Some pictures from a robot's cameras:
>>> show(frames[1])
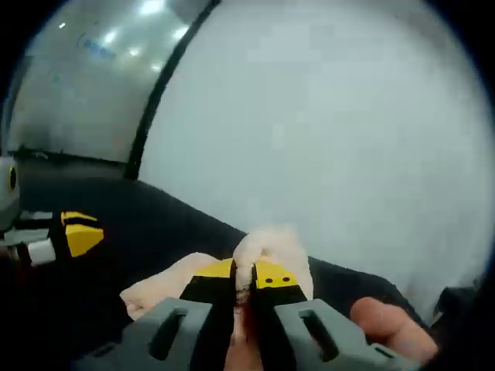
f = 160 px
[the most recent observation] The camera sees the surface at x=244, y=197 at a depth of 22.8 inches.
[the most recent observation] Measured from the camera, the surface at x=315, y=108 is 19.6 inches away.
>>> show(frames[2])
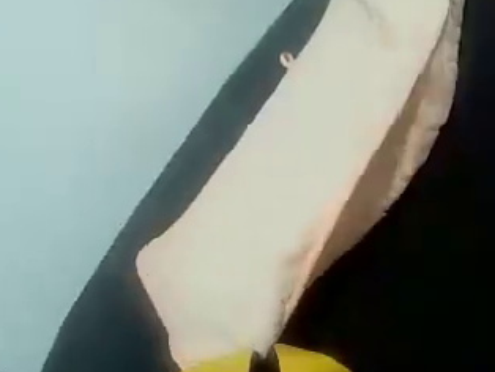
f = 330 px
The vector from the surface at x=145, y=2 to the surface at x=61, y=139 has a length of 13.9 inches.
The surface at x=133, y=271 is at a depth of 18.1 inches.
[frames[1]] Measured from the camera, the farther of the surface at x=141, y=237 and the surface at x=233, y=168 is the surface at x=233, y=168.
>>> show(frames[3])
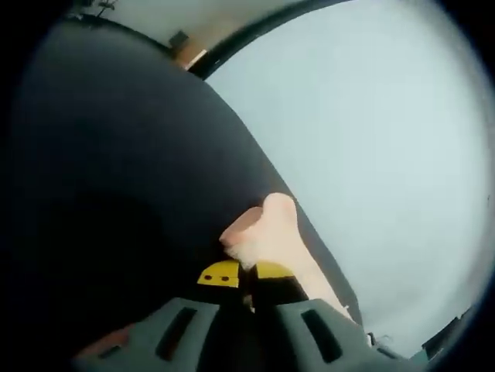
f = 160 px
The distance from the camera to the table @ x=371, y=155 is 17.3 inches.
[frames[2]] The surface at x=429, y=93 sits 7.4 inches from the camera.
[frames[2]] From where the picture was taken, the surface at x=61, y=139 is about 23.5 inches away.
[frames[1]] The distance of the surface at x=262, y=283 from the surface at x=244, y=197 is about 19.8 inches.
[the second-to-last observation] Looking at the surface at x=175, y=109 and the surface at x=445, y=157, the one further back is the surface at x=175, y=109.
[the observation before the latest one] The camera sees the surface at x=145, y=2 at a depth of 25.5 inches.
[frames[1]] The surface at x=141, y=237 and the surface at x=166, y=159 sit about 19.3 inches from each other.
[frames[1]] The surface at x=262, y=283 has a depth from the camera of 3.0 inches.
